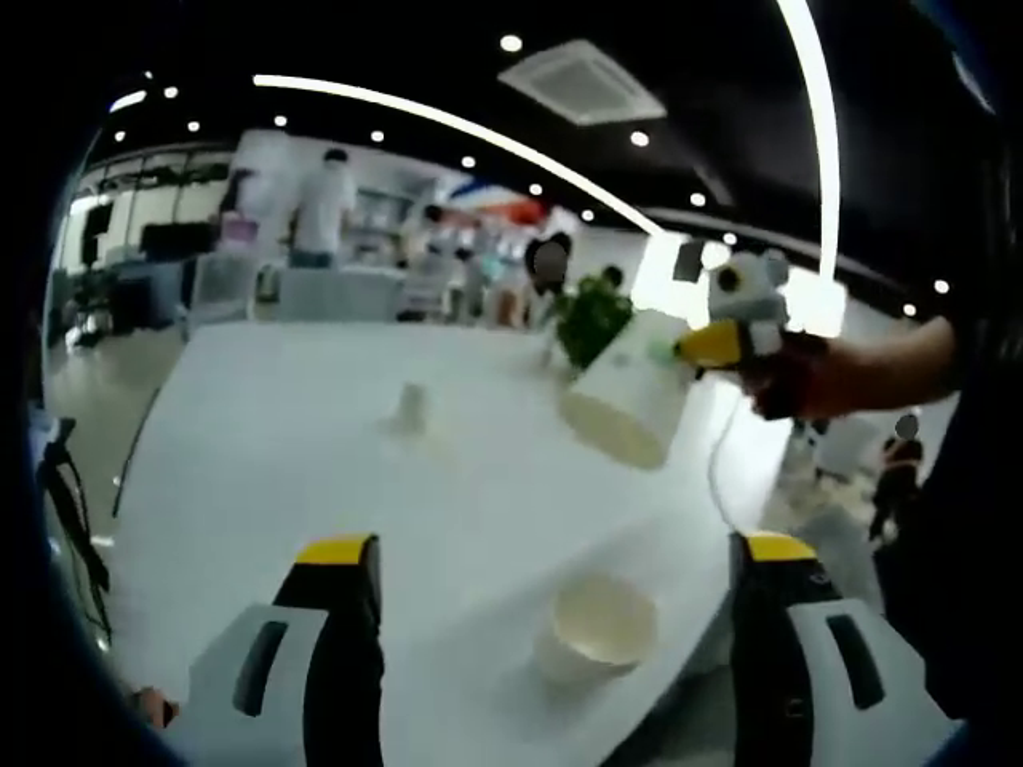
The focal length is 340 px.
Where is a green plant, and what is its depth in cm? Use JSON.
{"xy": [595, 315], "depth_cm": 85.3}
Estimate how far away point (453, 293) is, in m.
2.982
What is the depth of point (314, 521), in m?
0.270
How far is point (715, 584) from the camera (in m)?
0.336
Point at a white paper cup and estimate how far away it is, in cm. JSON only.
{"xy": [598, 631], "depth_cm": 16.1}
